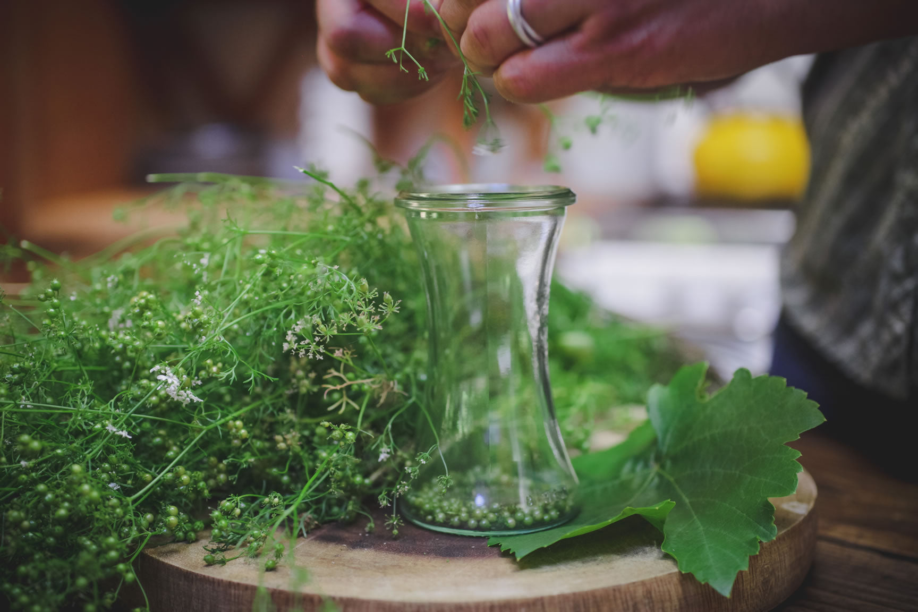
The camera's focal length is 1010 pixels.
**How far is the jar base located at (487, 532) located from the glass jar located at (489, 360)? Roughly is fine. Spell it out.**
seven centimetres

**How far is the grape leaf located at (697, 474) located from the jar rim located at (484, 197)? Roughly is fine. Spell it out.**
fourteen centimetres

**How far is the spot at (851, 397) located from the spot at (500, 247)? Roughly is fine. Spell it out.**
twenty-nine centimetres

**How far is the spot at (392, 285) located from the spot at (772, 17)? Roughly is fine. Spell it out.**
twenty centimetres

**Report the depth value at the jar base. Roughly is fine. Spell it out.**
thirty-nine centimetres

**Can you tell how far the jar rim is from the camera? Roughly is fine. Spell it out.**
thirty-seven centimetres

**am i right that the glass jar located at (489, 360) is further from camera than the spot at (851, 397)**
no

